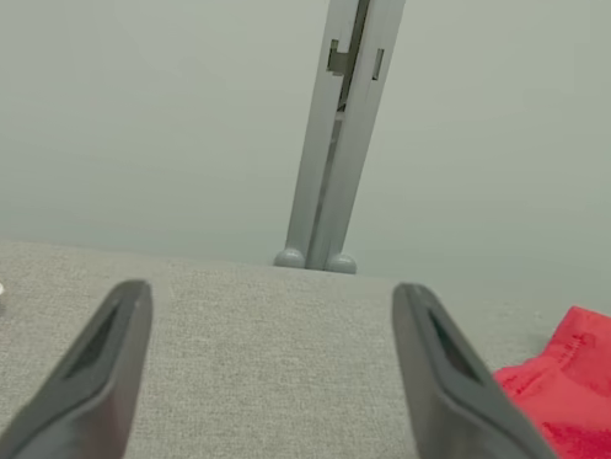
the depth at pixel (198, 422)? Give it in centimeters.
Around 27 cm.
Where along the depth axis is pixel (594, 68), counting from the camera? Give it in centimeters.
Around 76 cm.
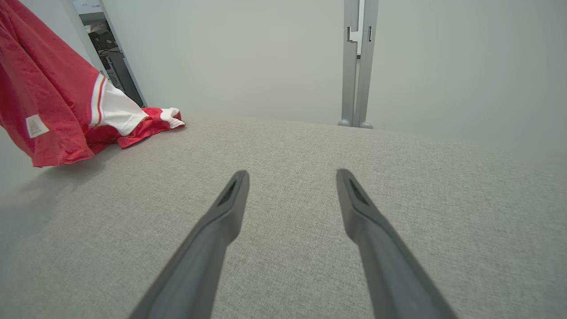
the depth at pixel (153, 182)? Give it in centimeters.
Around 31 cm.
Where along the depth axis is pixel (334, 76), counting from the camera? Give it in centimeters.
Around 66 cm.
